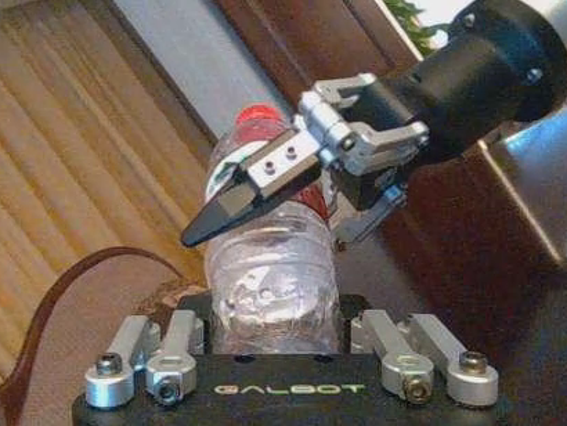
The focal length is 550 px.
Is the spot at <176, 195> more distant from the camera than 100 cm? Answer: yes
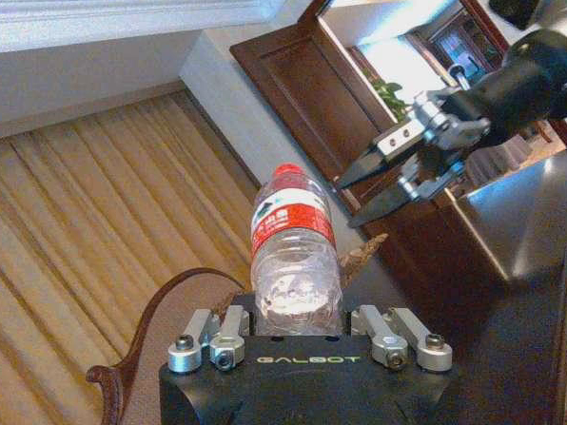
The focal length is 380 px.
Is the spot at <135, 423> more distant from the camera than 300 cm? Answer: no
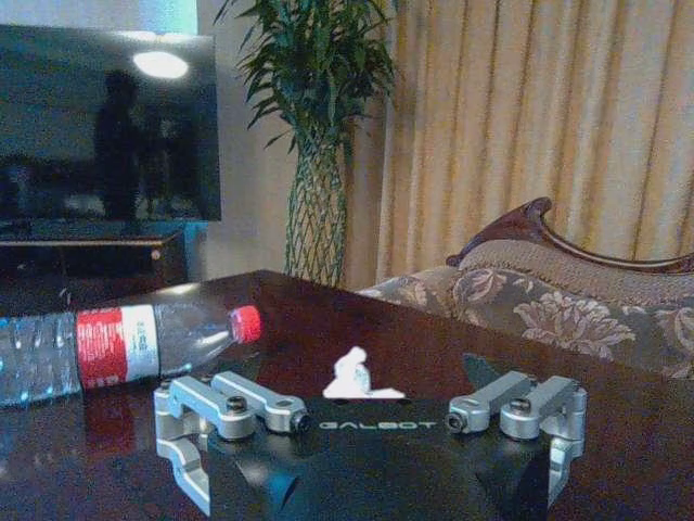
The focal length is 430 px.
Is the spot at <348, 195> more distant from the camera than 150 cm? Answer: yes
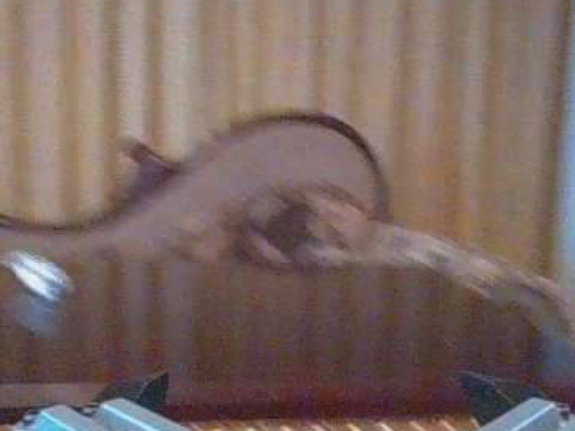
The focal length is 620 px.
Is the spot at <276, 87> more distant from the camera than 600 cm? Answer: no
